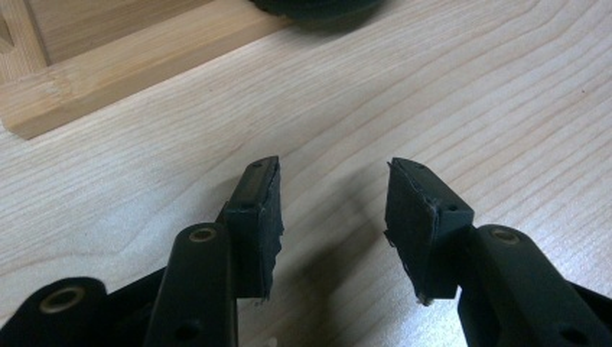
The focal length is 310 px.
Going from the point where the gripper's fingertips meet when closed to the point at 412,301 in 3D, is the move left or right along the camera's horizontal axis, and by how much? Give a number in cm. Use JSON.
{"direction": "right", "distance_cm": 2.7}

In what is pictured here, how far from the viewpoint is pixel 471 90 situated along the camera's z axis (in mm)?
136

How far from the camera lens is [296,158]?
0.124 meters

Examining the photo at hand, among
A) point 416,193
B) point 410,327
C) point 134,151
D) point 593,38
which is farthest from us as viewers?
point 593,38

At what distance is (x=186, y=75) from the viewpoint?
137 millimetres

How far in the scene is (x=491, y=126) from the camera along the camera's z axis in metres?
0.130

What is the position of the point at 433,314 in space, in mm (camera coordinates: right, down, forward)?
(43, 47, 105)

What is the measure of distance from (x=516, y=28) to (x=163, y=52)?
0.161 meters

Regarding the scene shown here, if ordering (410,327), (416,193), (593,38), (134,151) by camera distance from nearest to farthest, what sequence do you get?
(416,193)
(410,327)
(134,151)
(593,38)

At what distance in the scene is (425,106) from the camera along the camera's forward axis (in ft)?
0.436

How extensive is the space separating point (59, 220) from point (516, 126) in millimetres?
183

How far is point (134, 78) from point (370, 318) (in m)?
0.128

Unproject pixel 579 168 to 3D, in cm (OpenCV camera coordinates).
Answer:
(10.9, -0.2, 12.4)

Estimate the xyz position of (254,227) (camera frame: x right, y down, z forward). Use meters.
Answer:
(-0.012, 0.012, 0.072)

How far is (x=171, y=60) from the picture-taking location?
129 mm

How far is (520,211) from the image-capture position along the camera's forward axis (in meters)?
0.118

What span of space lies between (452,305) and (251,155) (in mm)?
90

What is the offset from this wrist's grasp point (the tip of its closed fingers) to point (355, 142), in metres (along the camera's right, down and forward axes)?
(0.010, -0.020, 0.013)

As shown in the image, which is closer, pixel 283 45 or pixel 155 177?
pixel 155 177

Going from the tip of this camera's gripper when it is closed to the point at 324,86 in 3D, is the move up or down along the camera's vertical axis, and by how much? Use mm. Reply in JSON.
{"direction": "up", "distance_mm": 45}

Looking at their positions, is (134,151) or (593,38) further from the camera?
(593,38)

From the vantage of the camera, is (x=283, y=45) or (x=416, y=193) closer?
(x=416, y=193)

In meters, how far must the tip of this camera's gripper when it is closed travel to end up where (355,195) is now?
0.011

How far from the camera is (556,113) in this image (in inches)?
5.21

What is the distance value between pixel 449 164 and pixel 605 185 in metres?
0.061

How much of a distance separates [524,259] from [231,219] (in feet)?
0.200

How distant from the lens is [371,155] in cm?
12.5
